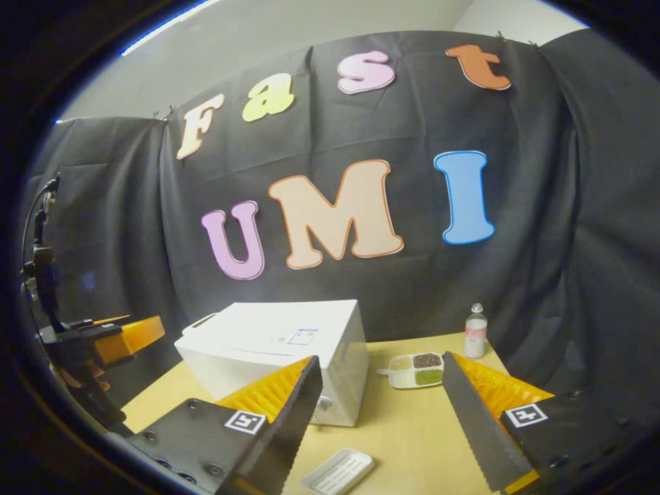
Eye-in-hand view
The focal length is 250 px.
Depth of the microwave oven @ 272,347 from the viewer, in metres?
0.43 m

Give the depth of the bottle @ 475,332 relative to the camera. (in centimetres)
50 cm

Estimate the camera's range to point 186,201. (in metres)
0.83 m

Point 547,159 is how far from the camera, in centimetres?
46 cm

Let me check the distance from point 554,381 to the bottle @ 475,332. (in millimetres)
631 mm

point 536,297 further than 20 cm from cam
yes

